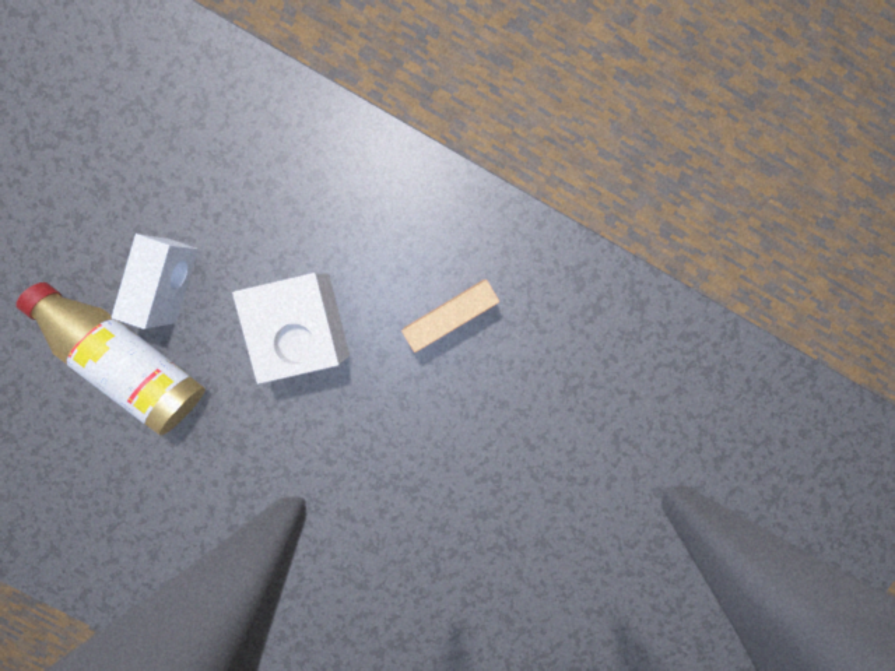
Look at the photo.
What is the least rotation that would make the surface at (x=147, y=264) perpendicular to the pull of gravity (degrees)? 0
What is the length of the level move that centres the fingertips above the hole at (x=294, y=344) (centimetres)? 12.7
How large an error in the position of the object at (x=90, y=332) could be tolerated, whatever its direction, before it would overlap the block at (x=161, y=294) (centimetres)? 1.2
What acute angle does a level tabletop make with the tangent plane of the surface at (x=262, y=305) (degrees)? 0
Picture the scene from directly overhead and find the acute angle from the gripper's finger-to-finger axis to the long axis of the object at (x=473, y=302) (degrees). 30
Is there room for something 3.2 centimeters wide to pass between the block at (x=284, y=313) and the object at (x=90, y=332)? Yes
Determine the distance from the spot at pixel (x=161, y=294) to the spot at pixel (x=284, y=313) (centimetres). 10.4
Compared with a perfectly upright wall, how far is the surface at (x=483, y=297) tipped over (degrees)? 90
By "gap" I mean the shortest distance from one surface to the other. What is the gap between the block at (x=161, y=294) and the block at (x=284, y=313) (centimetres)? 5.8
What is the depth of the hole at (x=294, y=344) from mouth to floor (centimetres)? 1.5
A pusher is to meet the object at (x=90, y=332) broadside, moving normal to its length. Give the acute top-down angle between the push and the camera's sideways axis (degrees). 47
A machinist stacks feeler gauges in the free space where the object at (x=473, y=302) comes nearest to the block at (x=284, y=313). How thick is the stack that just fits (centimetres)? 5.4
